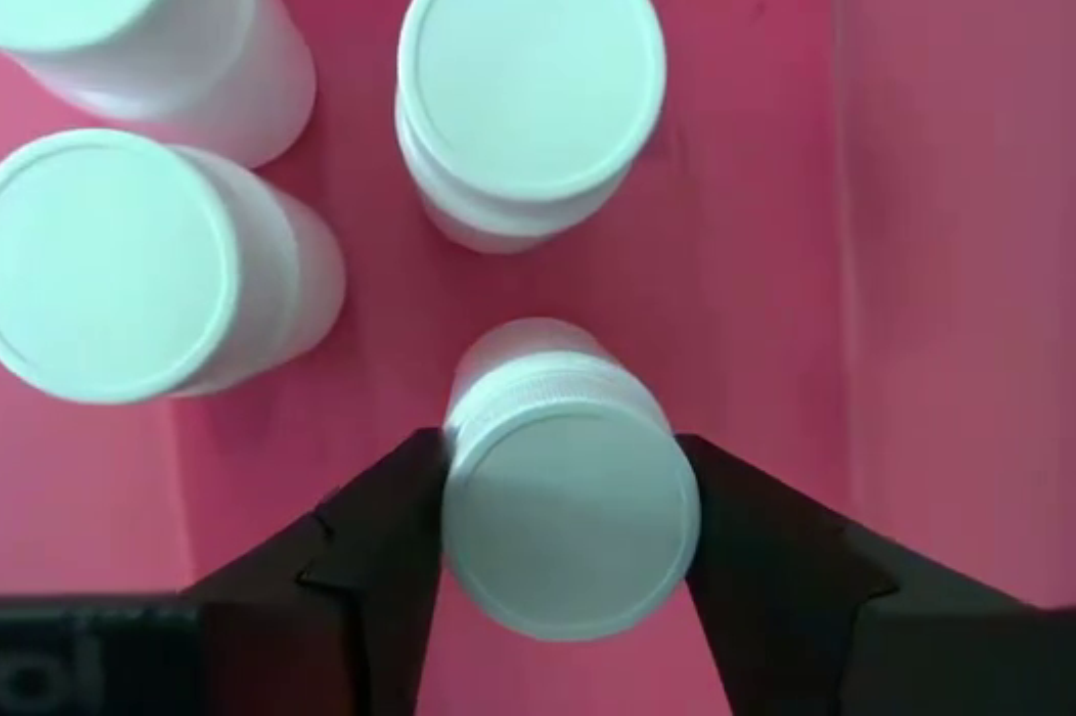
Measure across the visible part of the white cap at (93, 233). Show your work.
Real size ~ 3.4 cm
Edge pixels: (81, 132), (115, 402)
Size in pixels = sqrt((115 - 81)**2 + (402 - 132)**2) = 272 px
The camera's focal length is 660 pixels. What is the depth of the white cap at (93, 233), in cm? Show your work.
Depth = focal length * real size / size in pixels = 660 * 3.4 / 272 = 8.2 cm
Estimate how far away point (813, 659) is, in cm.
6.7
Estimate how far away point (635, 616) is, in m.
0.090
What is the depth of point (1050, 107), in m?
0.165
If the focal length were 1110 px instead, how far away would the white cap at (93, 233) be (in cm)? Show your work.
Depth = focal length * real size / size in pixels = 1110 * 3.4 / 272 = 13.9 cm
